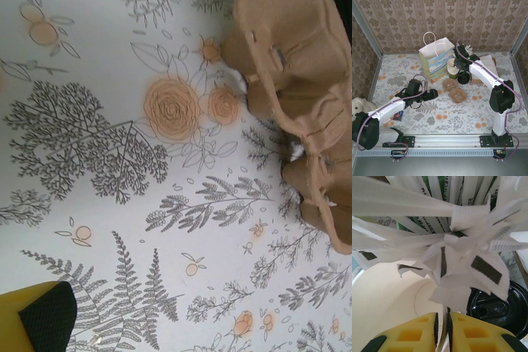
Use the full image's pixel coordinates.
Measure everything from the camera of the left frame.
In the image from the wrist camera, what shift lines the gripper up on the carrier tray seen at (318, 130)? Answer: The move is 7.1 cm to the right and 1.4 cm up.
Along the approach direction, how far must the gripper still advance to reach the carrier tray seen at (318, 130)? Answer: The carrier tray seen at (318, 130) is 13.6 cm ahead.
